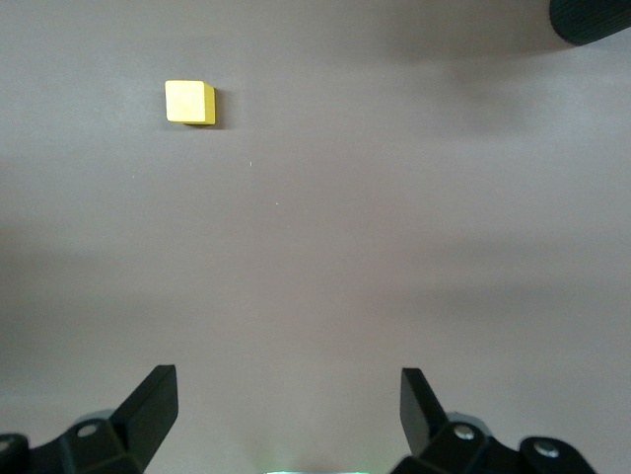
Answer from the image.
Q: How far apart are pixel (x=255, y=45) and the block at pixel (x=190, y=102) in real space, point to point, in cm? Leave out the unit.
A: 12.0
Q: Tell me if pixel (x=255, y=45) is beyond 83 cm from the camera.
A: no
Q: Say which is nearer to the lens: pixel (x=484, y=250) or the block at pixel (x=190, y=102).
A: block at pixel (x=190, y=102)
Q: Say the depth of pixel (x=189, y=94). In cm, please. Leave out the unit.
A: 47.6
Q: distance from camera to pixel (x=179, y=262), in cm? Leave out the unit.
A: 57.8
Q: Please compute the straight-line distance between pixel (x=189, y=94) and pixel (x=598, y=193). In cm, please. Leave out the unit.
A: 57.9
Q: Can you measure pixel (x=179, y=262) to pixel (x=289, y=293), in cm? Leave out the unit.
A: 17.3
